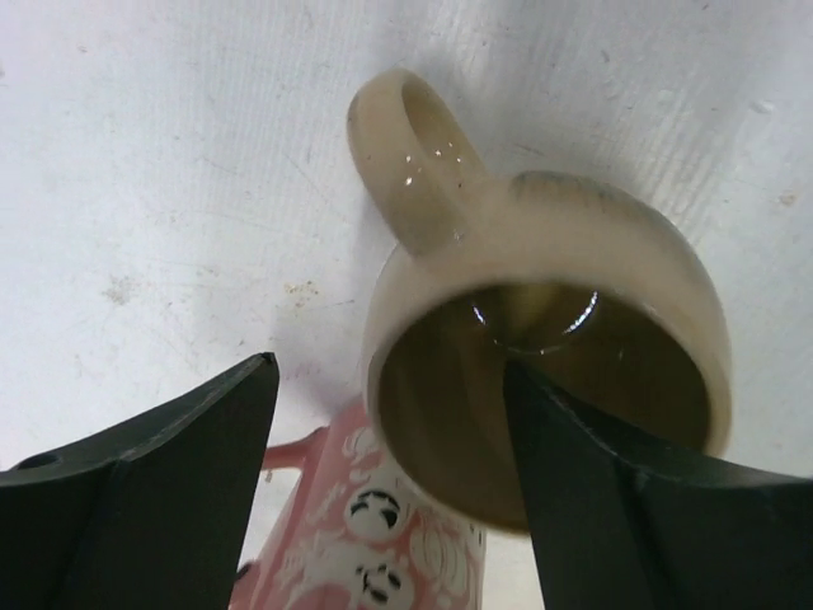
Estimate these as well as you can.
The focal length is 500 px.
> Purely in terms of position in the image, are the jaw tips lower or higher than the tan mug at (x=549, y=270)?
lower
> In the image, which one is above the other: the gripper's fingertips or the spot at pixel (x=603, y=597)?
the gripper's fingertips
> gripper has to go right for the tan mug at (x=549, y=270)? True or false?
true
